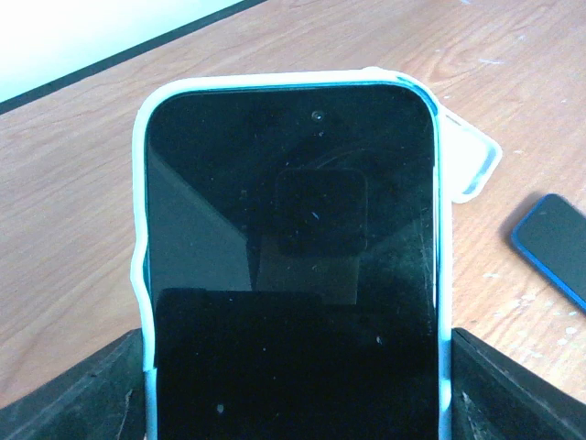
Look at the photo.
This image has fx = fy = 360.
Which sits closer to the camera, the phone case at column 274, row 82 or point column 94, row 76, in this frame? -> The phone case at column 274, row 82
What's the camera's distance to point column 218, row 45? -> 0.357 meters
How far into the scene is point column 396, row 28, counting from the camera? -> 0.397 meters
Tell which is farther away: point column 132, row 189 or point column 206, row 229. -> Point column 132, row 189
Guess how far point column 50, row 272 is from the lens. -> 0.244 meters
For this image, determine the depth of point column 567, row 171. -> 0.331 meters
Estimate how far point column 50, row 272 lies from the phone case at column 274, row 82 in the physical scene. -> 0.236 meters
